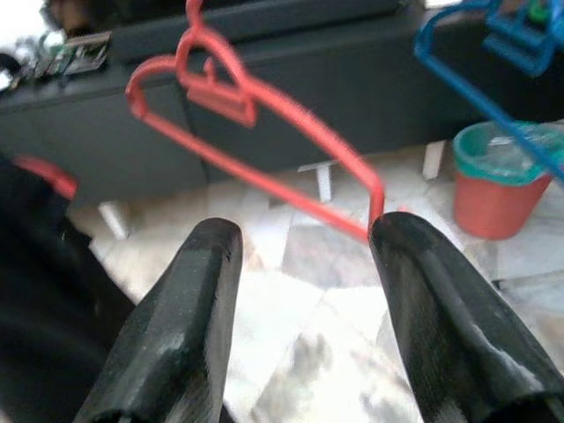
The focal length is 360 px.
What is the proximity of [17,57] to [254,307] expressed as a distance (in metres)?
1.01

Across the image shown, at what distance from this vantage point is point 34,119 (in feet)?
2.90

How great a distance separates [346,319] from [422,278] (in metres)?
0.91

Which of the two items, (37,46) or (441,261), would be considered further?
(37,46)

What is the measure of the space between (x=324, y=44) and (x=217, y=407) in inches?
35.80

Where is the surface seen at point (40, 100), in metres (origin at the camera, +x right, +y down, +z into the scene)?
(-0.594, -0.269, 0.862)

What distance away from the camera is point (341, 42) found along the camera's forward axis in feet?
2.81

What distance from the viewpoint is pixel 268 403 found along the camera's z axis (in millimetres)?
805

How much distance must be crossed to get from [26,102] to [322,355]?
94.3 centimetres

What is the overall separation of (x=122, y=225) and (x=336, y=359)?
842 millimetres

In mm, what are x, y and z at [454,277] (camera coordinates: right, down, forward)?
(31, 12, 66)

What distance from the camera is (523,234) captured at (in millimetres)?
1044

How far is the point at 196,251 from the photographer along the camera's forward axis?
74mm

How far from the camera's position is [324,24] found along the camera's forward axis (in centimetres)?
96.9

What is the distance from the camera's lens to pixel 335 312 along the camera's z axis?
3.111 feet

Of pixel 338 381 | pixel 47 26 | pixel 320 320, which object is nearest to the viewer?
pixel 338 381

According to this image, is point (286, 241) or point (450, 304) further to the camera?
point (286, 241)

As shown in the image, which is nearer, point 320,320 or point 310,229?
point 320,320

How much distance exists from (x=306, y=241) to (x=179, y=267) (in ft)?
3.57

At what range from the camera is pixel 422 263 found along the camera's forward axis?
7.2 centimetres

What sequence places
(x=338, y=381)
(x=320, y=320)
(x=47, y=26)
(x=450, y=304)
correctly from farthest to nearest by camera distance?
1. (x=47, y=26)
2. (x=320, y=320)
3. (x=338, y=381)
4. (x=450, y=304)

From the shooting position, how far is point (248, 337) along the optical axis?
92.9 centimetres

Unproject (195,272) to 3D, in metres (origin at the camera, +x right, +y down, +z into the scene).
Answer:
(-0.017, 0.011, 0.067)
